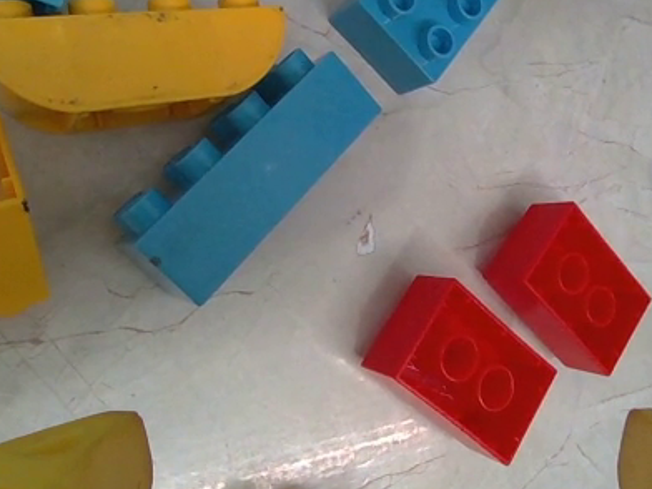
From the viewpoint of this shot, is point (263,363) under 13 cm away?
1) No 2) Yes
1

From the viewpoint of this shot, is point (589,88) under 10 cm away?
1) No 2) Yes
1

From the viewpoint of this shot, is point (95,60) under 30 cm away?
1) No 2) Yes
2

